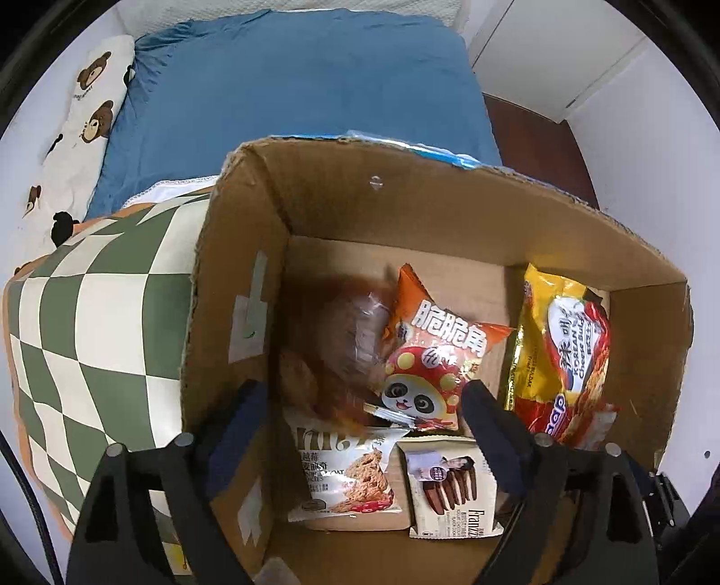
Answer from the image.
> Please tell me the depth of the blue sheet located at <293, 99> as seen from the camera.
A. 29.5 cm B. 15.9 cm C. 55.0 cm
C.
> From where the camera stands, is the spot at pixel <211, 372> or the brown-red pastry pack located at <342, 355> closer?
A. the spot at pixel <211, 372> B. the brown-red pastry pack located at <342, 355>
A.
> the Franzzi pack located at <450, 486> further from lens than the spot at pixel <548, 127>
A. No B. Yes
A.
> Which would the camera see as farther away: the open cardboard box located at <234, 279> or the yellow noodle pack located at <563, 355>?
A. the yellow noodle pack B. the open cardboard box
A.
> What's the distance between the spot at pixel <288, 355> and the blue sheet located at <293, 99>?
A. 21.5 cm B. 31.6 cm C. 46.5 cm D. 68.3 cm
D.
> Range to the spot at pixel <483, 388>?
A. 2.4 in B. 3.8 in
B.
